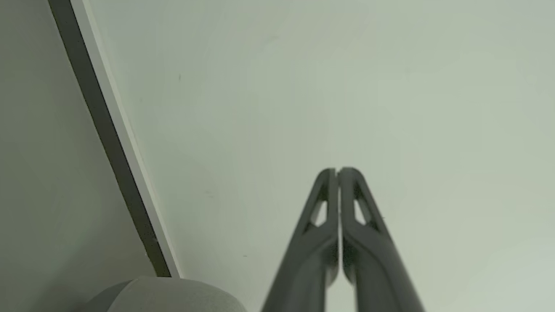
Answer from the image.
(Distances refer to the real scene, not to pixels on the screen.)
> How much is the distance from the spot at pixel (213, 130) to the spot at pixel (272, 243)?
Around 32.3 cm
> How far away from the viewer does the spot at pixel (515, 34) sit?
Around 53.4 cm
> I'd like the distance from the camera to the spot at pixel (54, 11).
Around 64.8 cm
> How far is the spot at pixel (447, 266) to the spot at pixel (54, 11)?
Around 97.8 cm
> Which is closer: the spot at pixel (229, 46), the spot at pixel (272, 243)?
The spot at pixel (229, 46)
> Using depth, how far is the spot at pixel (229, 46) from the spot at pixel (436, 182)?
Around 49.4 cm
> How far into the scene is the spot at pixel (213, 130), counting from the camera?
Around 73.4 cm
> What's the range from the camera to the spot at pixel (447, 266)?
Around 83.8 cm
